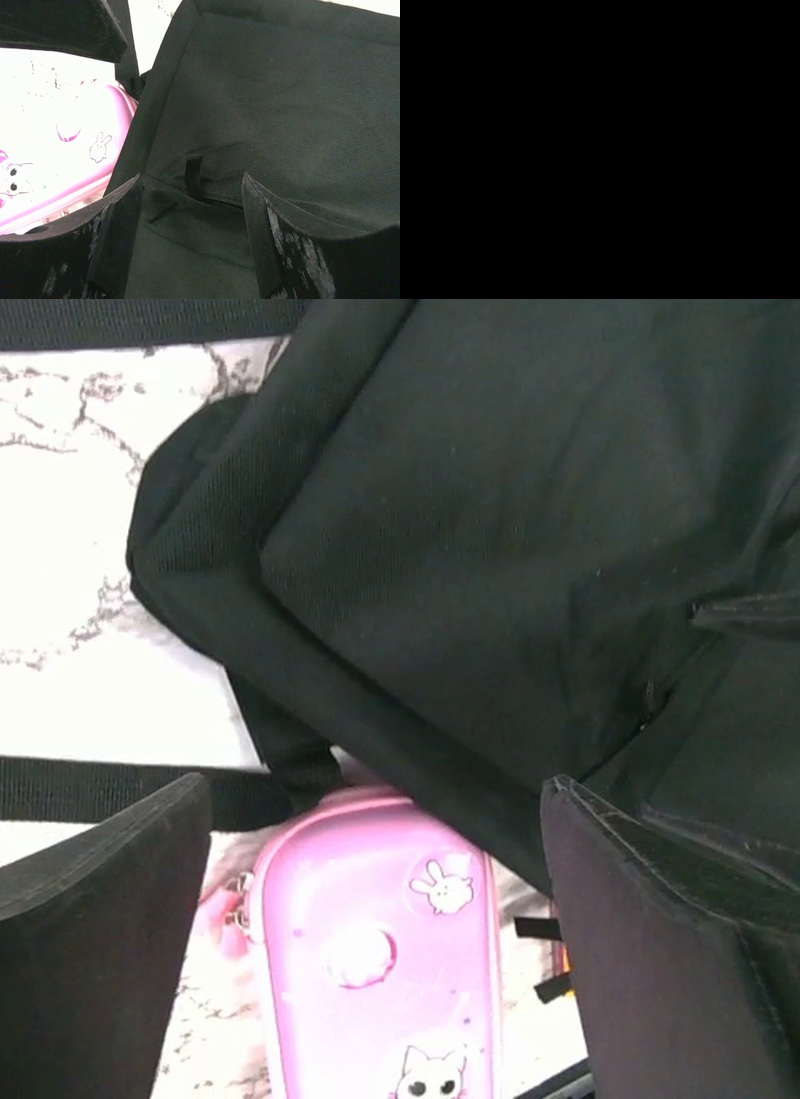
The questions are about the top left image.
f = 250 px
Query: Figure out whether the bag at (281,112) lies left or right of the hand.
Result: right
